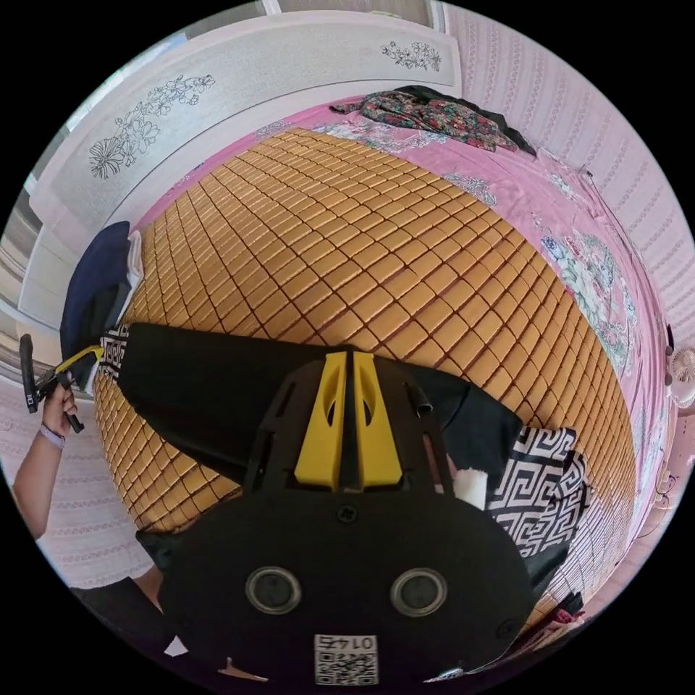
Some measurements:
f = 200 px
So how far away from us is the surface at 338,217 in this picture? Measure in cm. About 23.4 centimeters
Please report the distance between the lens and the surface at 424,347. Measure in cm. About 18.7 centimeters
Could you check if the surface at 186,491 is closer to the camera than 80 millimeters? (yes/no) No
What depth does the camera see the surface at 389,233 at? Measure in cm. About 22.0 centimeters
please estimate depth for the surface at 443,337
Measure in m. About 0.187 meters
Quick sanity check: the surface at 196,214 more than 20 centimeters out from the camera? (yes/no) Yes
